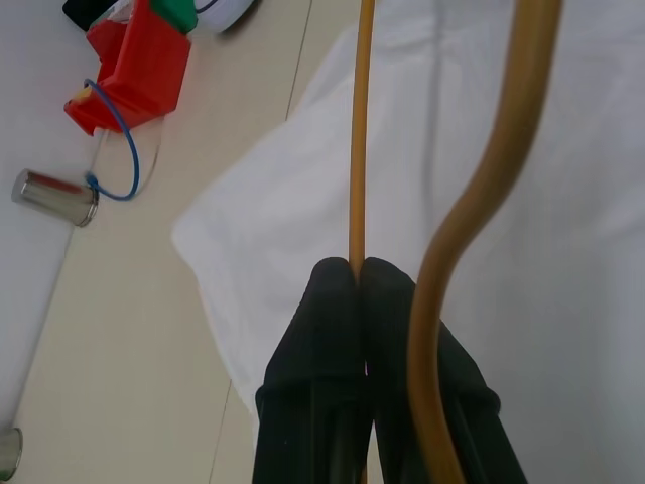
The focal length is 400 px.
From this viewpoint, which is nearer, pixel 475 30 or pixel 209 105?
pixel 475 30

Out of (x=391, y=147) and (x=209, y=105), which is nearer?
(x=391, y=147)

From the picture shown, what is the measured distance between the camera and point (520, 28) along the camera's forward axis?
64 millimetres

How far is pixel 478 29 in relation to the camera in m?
0.232

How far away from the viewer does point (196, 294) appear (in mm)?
347

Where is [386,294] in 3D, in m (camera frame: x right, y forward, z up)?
(0.012, 0.073, -0.009)

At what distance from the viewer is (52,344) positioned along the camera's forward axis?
50.1 centimetres

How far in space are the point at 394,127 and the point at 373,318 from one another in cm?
20.7

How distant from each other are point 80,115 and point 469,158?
1.610 ft

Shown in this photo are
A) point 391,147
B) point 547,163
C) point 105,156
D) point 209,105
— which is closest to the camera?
point 547,163

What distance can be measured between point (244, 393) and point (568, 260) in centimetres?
21.7

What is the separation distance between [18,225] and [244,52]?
0.374 m

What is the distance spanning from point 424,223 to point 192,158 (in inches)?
11.15

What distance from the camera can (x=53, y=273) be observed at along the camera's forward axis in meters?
0.546

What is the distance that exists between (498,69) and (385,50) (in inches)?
3.08

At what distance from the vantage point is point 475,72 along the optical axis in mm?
229

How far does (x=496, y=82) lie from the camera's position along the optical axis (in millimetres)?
220

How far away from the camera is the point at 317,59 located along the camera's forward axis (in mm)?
337

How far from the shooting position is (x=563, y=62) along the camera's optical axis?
0.201 m

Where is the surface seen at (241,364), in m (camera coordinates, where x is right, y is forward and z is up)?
(-0.058, 0.290, -0.087)

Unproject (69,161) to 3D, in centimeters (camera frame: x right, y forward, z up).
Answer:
(-35.8, 56.1, 11.8)

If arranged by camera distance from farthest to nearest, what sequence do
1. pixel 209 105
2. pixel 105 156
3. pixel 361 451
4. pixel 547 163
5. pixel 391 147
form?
pixel 105 156 → pixel 209 105 → pixel 391 147 → pixel 547 163 → pixel 361 451

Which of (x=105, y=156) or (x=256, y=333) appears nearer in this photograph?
(x=256, y=333)
